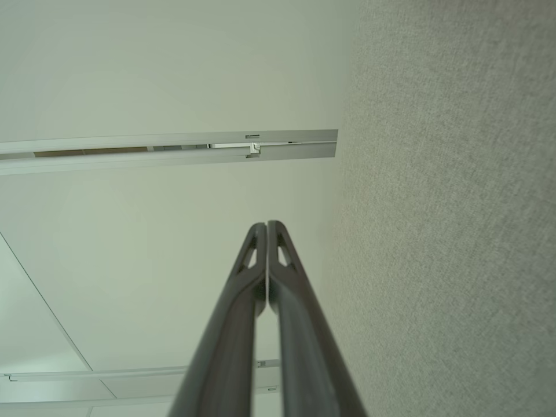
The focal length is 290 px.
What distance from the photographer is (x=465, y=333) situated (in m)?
0.182

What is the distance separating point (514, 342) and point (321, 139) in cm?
63.9

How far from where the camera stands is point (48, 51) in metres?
0.566

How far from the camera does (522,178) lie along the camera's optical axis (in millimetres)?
142

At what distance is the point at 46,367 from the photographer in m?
1.155

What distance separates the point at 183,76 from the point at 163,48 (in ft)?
0.217

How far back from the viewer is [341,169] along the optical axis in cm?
39.3

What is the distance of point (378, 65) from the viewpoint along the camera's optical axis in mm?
272

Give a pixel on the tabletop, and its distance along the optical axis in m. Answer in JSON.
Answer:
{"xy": [495, 202], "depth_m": 0.156}

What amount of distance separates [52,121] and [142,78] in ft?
0.829

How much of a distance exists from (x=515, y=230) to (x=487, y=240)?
0.017 metres

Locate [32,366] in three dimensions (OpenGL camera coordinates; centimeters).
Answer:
(-106.9, -69.2, -114.5)

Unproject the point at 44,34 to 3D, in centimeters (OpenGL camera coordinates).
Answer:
(-48.9, 36.7, -54.9)

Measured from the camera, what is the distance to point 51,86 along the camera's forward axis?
1.973 ft

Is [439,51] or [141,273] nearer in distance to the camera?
[439,51]

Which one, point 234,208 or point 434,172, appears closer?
point 434,172

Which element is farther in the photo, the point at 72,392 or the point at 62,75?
the point at 72,392

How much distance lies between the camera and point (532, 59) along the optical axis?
0.433 ft
